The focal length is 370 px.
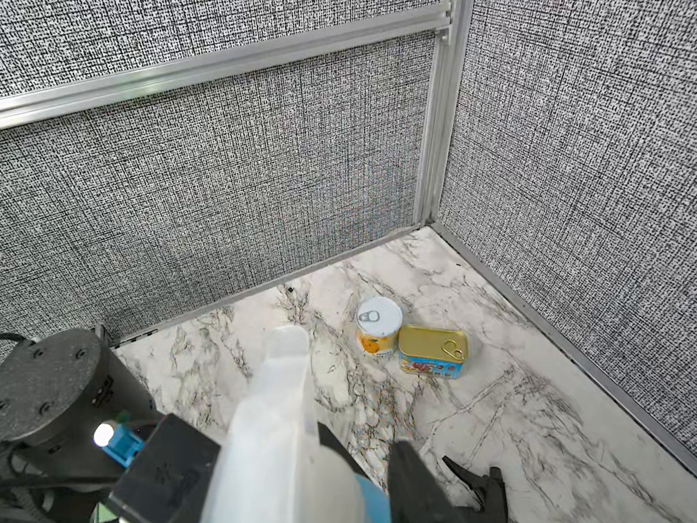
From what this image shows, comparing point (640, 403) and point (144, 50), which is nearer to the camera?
point (144, 50)

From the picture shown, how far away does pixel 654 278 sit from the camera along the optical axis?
1.653 feet

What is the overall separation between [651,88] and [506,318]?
14.45 inches

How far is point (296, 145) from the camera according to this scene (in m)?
0.648

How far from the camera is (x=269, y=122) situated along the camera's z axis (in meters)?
0.600

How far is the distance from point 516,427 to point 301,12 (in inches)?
25.15

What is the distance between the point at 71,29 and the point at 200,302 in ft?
1.563

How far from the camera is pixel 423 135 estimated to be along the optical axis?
2.518ft

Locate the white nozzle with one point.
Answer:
(283, 449)

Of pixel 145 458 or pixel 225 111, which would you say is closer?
pixel 145 458

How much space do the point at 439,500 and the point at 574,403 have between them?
59.9cm

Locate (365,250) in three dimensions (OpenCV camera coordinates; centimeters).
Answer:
(3.3, -2.3, 81.4)

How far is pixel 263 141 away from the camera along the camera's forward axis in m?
0.612

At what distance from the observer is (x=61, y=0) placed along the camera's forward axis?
0.398 metres

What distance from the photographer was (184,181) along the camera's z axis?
23.08 inches

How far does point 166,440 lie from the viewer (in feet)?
0.414

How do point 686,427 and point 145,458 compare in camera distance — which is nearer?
point 145,458

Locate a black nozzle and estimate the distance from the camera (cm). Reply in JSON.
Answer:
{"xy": [482, 499], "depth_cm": 46.4}

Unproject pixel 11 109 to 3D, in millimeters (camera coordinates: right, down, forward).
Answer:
(-423, -178, 417)
